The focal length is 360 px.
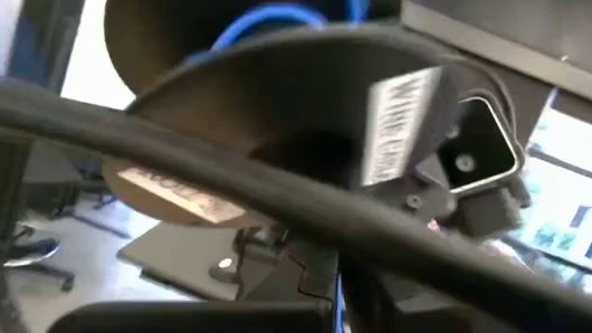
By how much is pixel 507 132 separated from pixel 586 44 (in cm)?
371.0

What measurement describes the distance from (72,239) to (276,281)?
107.30 inches

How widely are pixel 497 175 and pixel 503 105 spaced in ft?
0.12

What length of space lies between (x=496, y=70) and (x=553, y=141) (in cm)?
82.1

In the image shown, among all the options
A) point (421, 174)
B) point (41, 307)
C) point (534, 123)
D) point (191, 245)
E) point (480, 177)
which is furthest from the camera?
point (534, 123)

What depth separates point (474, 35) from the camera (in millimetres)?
2935

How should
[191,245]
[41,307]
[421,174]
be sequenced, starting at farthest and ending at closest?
[41,307], [191,245], [421,174]

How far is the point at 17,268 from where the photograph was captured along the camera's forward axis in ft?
6.21

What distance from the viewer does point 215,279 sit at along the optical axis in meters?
0.86

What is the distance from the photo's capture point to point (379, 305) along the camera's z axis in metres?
0.07

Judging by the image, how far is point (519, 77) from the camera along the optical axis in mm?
2989

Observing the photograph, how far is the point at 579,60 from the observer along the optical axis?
292.1 cm

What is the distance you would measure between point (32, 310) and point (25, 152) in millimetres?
1684

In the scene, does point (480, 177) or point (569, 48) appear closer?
point (480, 177)

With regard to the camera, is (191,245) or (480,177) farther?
(191,245)

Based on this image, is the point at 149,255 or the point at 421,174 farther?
the point at 149,255

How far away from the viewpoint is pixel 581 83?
115.98 inches

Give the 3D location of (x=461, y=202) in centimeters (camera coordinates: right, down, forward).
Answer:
(8.1, 1.8, 17.5)

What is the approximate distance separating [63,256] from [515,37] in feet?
12.02

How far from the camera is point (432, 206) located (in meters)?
0.14

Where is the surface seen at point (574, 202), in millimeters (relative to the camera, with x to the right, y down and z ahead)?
(2513, 327, 3171)

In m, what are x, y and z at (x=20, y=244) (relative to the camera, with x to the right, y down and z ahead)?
(-1.466, 0.413, 1.937)

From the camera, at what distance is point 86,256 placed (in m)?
2.24
